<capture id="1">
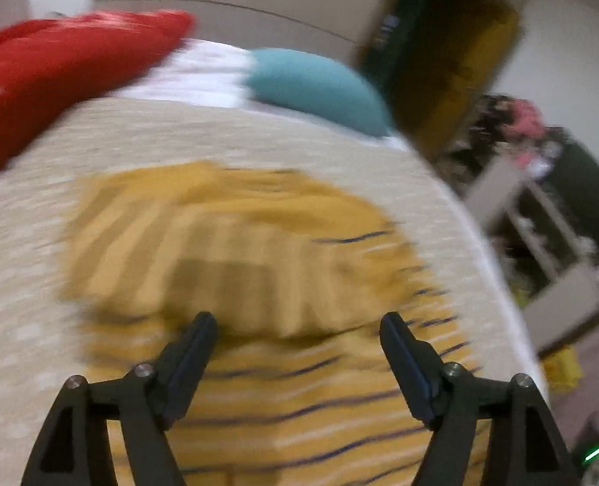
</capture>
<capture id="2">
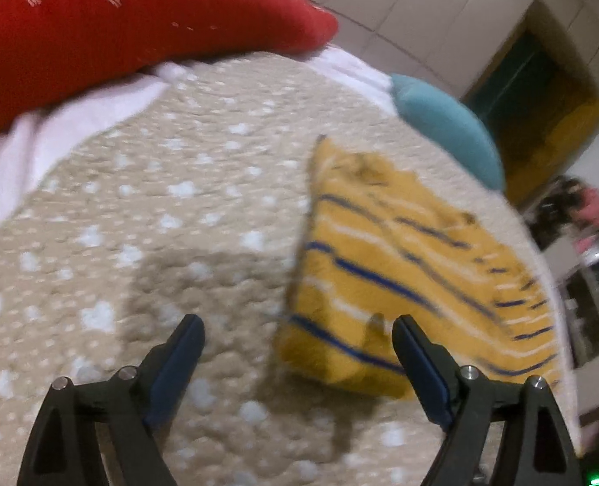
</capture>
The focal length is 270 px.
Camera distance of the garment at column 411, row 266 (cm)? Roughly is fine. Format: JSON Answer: {"value_cm": 16}
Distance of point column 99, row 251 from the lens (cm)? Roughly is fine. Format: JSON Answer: {"value_cm": 11}
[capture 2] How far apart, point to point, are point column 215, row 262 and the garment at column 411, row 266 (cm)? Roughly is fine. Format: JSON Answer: {"value_cm": 12}
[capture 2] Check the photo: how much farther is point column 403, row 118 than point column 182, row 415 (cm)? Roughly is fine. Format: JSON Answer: {"value_cm": 55}
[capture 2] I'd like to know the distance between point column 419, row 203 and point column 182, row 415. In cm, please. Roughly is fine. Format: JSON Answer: {"value_cm": 25}
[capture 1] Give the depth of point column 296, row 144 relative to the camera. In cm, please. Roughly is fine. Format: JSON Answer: {"value_cm": 46}
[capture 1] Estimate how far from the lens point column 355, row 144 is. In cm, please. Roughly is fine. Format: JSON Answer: {"value_cm": 57}
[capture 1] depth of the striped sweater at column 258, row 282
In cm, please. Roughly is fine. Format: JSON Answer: {"value_cm": 24}
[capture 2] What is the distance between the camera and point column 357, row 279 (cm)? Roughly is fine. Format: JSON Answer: {"value_cm": 14}
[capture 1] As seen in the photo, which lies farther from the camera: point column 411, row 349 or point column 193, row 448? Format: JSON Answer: {"value": "point column 193, row 448"}
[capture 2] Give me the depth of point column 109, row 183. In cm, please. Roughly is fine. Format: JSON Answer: {"value_cm": 13}
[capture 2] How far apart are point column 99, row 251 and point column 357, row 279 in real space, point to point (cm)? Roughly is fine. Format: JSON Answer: {"value_cm": 14}
